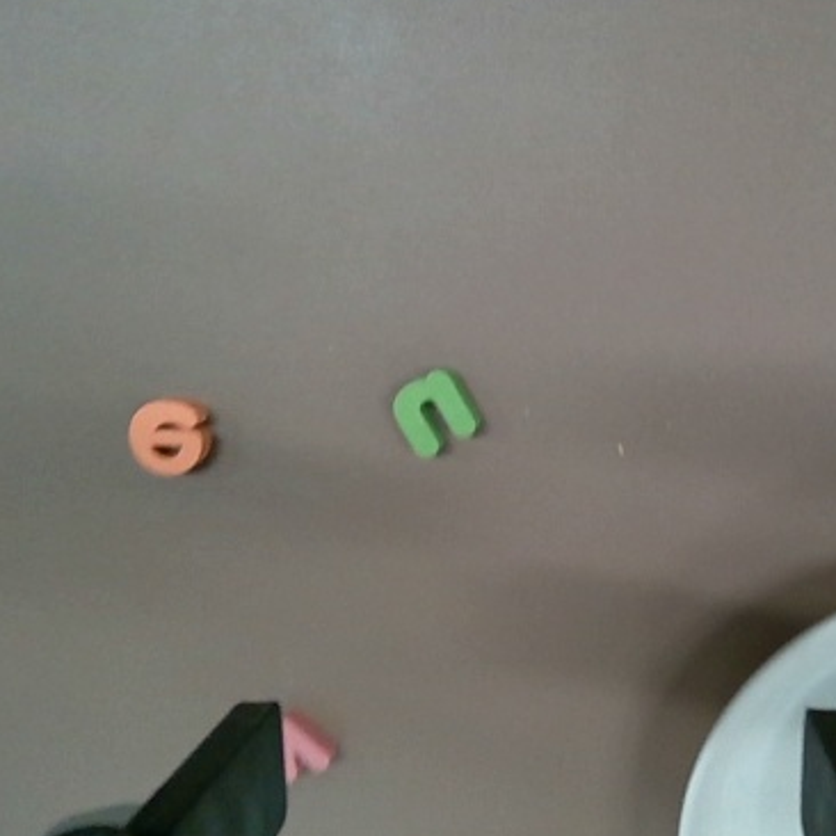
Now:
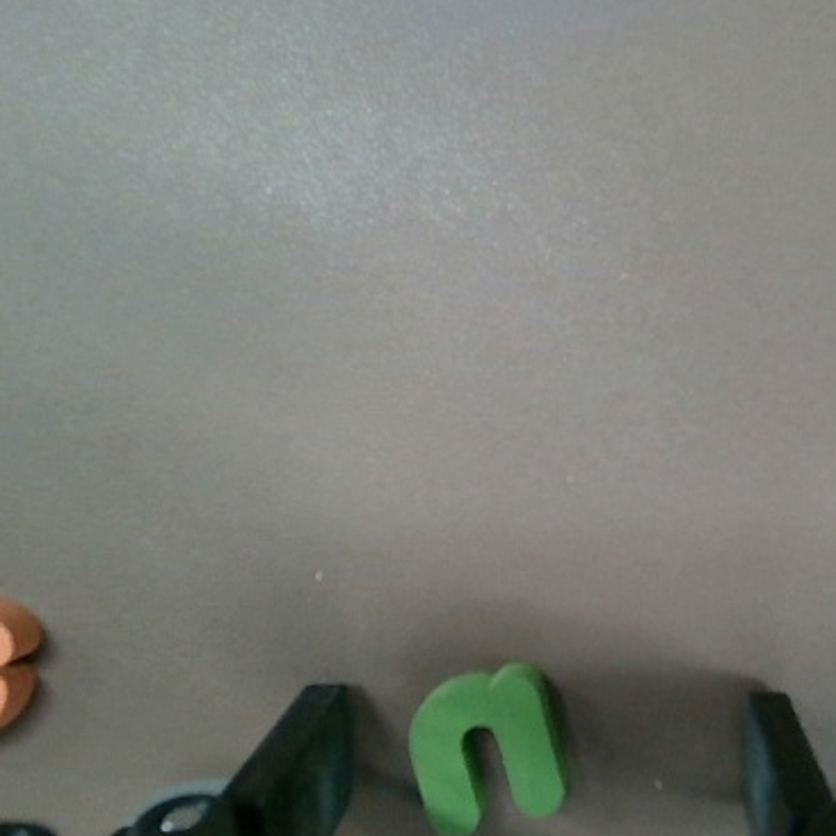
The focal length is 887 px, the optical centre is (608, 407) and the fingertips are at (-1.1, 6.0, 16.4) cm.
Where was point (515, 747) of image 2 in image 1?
[446, 407]
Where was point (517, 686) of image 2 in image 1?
[441, 379]
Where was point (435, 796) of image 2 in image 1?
[413, 437]
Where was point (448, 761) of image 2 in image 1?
[415, 420]
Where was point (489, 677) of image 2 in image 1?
[426, 376]
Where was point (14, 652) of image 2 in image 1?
[199, 421]
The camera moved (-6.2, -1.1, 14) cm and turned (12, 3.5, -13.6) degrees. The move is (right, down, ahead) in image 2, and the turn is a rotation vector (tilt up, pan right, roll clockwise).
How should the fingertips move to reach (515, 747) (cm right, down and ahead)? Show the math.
Match in image 1: (446, 407)
Lens distortion: small
With the camera's turn undone = (446, 407) rotated by (-12, -3.5, 13.6) degrees = (369, 549)
Shift in y = 549 - 747 = -198 px
Pixels from centre = 549 - 407 = 142 px
Depth = (focal length * move down - pixels from centre * move ahead) / shift = (887 * (-1.1) - 142 * 14) / (-198) = (-975.7 - 1988) / (-198) = -2963.7 / (-198) = 15.0 cm
Right of the camera = (x - centre x) * depth / focal length = (515 - 608) * 15.0 / 887 = -1.6 cm
Down from the camera = (y - centre y) * depth / focal length = (747 - 407) * 15.0 / 887 = 5.7 cm
From the fingertips = (right, down, depth) - fingertips = (-1.6, 5.7, 15.0) - (-1.1, 6.0, 16.4) = (-0.5, -0.3, -1.4) cm
If I closed now, would that point be between the fingertips? yes
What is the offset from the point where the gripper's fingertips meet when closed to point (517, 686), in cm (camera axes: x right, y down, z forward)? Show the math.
Match in image 1: (441, 379)
Lens distortion: small
With the camera's turn undone = (441, 379) rotated by (-12, -3.5, 13.6) degrees = (372, 519)
Shift in y = 519 - 686 = -167 px
Pixels from centre = 519 - 407 = 112 px
Depth = (focal length * move down - pixels from centre * move ahead) / shift = (887 * (-1.1) - 112 * 14) / (-167) = (-975.7 - 1568) / (-167) = -2543.7 / (-167) = 15.2 cm
Right of the camera = (x - centre x) * depth / focal length = (517 - 608) * 15.2 / 887 = -1.6 cm
Down from the camera = (y - centre y) * depth / focal length = (686 - 407) * 15.2 / 887 = 4.8 cm
From the fingertips = (right, down, depth) - fingertips = (-1.6, 4.8, 15.2) - (-1.1, 6.0, 16.4) = (-0.5, -1.2, -1.2) cm
If I closed now, would that point be between the fingertips? maybe
